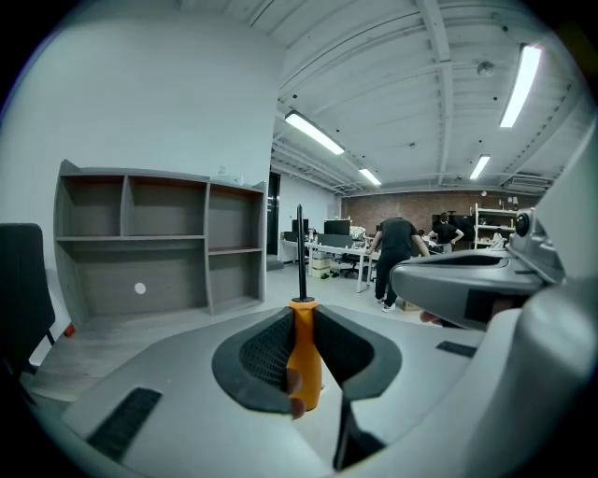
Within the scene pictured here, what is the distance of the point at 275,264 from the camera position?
11.960 ft

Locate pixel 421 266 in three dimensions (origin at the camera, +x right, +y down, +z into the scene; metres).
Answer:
(0.089, 0.022, 0.083)

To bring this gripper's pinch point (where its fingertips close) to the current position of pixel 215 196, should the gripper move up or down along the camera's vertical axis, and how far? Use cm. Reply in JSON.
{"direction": "up", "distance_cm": 24.3}

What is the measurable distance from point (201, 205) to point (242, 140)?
16.44 inches

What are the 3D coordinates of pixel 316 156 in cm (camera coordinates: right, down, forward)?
(38.5, -190.5, 306.8)

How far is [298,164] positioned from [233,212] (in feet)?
11.57

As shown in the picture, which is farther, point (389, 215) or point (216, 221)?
point (389, 215)

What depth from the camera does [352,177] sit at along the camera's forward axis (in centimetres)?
412.3

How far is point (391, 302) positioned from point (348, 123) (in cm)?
283.8

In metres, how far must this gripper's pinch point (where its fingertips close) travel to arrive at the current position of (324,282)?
2.94

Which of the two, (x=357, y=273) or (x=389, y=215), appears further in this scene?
(x=389, y=215)

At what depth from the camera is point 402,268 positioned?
92mm

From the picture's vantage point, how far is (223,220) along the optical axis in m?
0.64

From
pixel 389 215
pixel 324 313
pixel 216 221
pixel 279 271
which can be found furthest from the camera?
pixel 389 215

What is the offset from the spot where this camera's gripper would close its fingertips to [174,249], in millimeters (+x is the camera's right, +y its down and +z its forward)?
(-545, 3, 376)

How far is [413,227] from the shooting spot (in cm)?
161.5

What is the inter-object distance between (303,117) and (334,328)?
2.01 meters

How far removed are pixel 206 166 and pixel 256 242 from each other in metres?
0.44

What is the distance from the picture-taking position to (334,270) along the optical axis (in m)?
3.62

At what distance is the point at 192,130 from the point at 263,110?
0.47 metres

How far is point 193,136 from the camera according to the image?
47.9 centimetres

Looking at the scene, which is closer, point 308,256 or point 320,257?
point 320,257

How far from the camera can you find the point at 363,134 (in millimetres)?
2147

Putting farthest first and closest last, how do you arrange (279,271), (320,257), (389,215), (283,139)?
(389,215) → (279,271) → (320,257) → (283,139)

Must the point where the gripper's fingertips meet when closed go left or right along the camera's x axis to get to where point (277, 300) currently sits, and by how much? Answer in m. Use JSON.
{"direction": "left", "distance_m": 0.123}

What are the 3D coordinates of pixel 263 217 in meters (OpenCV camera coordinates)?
(-0.176, -0.090, 0.658)

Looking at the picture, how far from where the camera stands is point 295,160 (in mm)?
3401
